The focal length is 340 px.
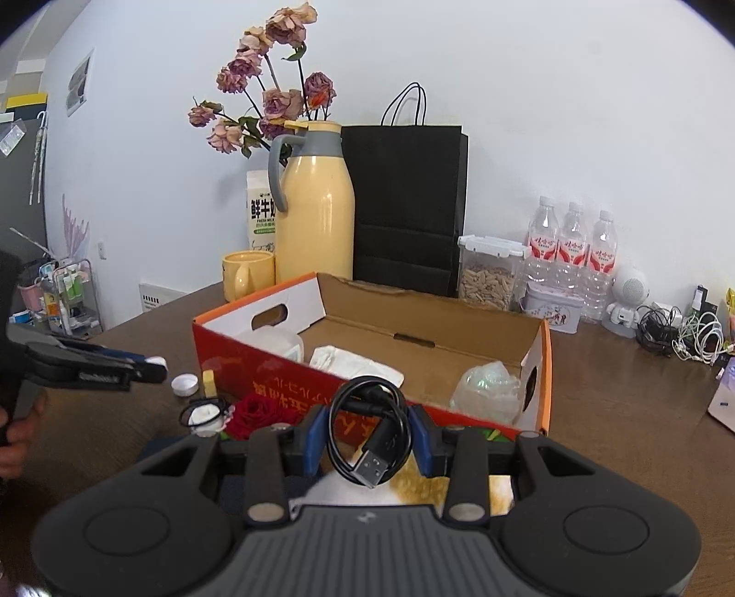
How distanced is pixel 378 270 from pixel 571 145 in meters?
0.475

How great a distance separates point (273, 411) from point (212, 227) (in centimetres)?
87.0

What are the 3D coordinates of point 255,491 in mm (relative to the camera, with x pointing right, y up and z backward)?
(-24, -33, -63)

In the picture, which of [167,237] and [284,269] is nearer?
[284,269]

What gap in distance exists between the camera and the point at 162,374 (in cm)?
23.1

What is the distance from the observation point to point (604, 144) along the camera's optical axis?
18.82 inches

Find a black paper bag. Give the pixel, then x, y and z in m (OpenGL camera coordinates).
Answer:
(409, 207), at (0.074, 0.226, -0.590)

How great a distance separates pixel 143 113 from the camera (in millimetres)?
882

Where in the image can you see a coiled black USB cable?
[372, 470]

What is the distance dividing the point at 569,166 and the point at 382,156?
372mm

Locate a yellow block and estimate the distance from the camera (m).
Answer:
[209, 381], 0.293 m

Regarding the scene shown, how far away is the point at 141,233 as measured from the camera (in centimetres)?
108.5

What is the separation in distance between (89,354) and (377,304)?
0.362 meters

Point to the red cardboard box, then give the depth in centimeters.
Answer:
(276, 363), 26.8 centimeters

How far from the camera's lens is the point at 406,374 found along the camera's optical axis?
0.386 meters

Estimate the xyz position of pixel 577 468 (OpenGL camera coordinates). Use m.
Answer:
(0.053, -0.034, -0.070)

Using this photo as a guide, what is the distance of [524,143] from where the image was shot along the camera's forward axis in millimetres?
550

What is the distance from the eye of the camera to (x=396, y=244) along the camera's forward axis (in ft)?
2.044

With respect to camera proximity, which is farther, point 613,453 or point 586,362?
point 586,362

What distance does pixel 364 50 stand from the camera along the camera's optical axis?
0.583 meters

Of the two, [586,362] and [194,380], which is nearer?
[194,380]
